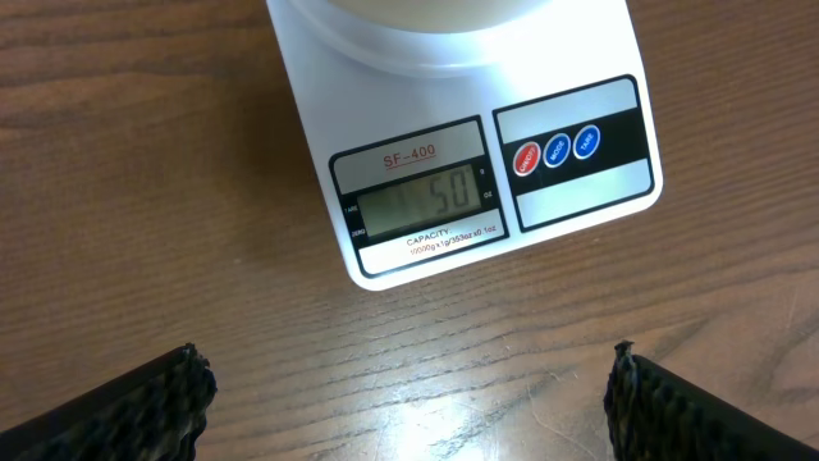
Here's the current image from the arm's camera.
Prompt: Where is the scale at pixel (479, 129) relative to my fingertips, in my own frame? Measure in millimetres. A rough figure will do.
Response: Right: 29 mm, up: 33 mm, forward: 108 mm.

